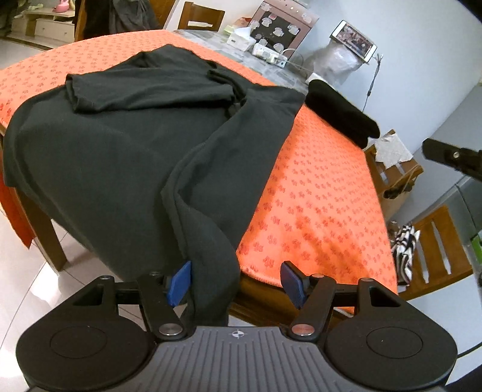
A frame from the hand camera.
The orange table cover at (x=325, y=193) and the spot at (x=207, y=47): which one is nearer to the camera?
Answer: the orange table cover at (x=325, y=193)
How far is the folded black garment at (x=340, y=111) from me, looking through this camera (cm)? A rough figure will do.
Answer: 56 cm
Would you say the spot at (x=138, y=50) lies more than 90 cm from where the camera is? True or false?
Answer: false
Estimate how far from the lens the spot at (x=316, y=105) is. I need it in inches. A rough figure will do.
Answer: 24 in
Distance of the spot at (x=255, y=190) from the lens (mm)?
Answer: 224 mm
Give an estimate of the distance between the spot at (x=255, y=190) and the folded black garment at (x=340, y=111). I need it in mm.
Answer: 515 mm
